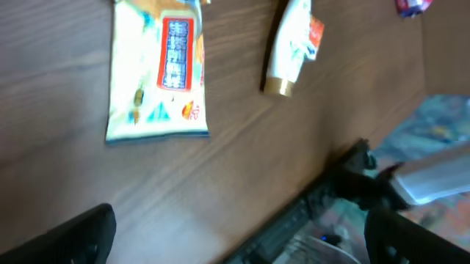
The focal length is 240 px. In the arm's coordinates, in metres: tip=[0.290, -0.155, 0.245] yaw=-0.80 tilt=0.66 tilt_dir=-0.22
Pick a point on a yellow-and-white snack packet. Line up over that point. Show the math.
Yellow-and-white snack packet: at (158, 73)
Spot straight below the gripper: (128, 140)
Offset right in the image ≈ 0.035 m
Offset up in the image ≈ 0.083 m
Image right, in the arm's axes = (cos(yaw), sin(yaw)) = (cos(-0.80), sin(-0.80)) = (0.697, -0.717)
Image up, in the arm's axes = (-sin(yaw), cos(yaw)) = (0.717, 0.697)
Move = offset right · image right + offset up · image up = 0.035 · (0.697, -0.717) + 0.083 · (0.717, 0.697) = (0.084, 0.033) m
Target = tip + move = (0.290, -0.155) + (0.084, 0.033) = (0.374, -0.122) m
Length of the move = √(0.084² + 0.033²) = 0.090 m
Lined up to begin with (within 0.02 m)? 0.090 ≥ 0.02, so no
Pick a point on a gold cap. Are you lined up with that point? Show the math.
Gold cap: at (279, 86)
Spot straight below the gripper: (128, 140)
Offset right in the image ≈ 0.227 m
Offset up in the image ≈ 0.076 m
Image right, in the arm's axes = (cos(yaw), sin(yaw)) = (cos(-0.80), sin(-0.80)) = (0.697, -0.717)
Image up, in the arm's axes = (-sin(yaw), cos(yaw)) = (0.717, 0.697)
Move = offset right · image right + offset up · image up = 0.227 · (0.697, -0.717) + 0.076 · (0.717, 0.697) = (0.213, -0.110) m
Target = tip + move = (0.290, -0.155) + (0.213, -0.110) = (0.503, -0.265) m
Length of the move = √(0.213² + (-0.110)²) = 0.240 m
Lined up (within 0.02 m)? 0.240 ≥ 0.02, so no
